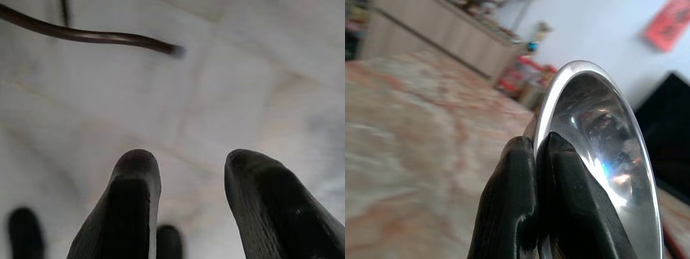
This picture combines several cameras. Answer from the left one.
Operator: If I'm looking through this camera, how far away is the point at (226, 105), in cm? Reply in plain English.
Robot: The point at (226, 105) appears at a camera distance of 66.6cm.
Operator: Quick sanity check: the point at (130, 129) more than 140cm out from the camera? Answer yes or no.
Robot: no
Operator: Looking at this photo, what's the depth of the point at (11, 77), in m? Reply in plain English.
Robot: The depth of the point at (11, 77) is 0.757m.
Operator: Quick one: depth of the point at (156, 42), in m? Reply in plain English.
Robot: The camera sees the point at (156, 42) at a depth of 0.645m.
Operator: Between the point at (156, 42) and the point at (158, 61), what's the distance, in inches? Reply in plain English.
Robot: The point at (158, 61) lies at a distance from the point at (156, 42) of about 2.4in.
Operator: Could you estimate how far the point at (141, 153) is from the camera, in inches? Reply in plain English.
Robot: Measured from the camera, the point at (141, 153) is 3.5in away.
